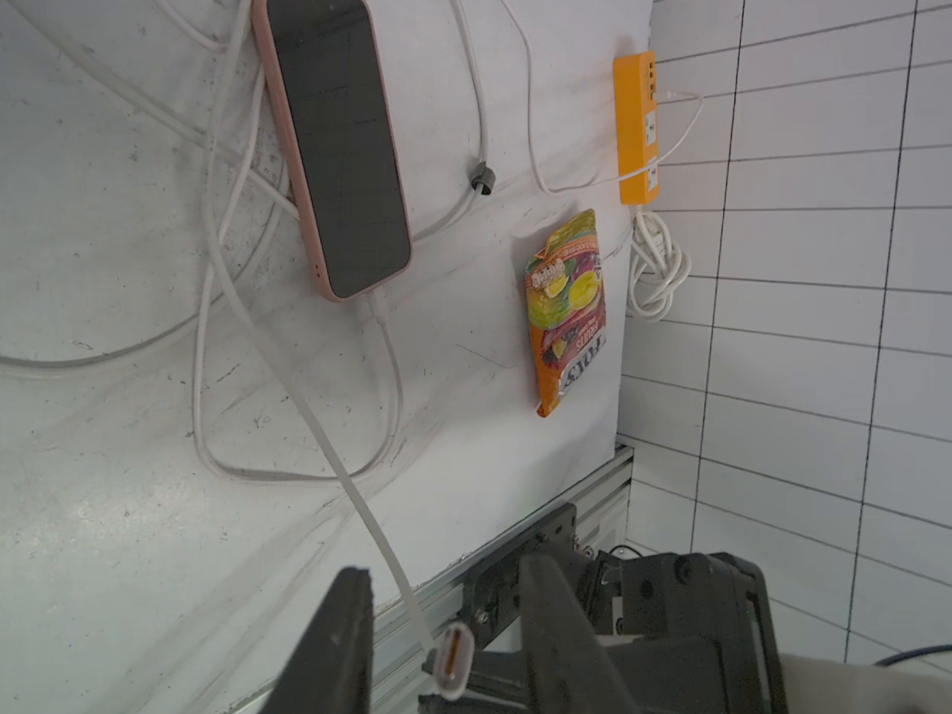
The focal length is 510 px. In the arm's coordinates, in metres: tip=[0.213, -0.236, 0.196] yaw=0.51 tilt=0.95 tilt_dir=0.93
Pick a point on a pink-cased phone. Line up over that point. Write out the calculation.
Pink-cased phone: pixel (336, 142)
Where the gripper would land: (72, 391)
Offset right in the image ≈ 0.124 m
Offset up in the image ≈ 0.100 m
Image right, in the arm's axes = (cos(yaw), sin(yaw)) = (cos(0.51), sin(0.51)) = (0.873, 0.488)
Image up, in the arm's axes = (-sin(yaw), cos(yaw)) = (-0.488, 0.873)
Move = offset right × image right + offset up × image up = 0.124 × (0.873, 0.488) + 0.100 × (-0.488, 0.873) = (0.059, 0.148) m
New position = tip + move = (0.213, -0.236) + (0.059, 0.148) = (0.272, -0.088) m
Length of the move = √(0.059² + 0.148²) = 0.159 m
Already lined up (within 0.02 m)? 0.159 ≥ 0.02, so no
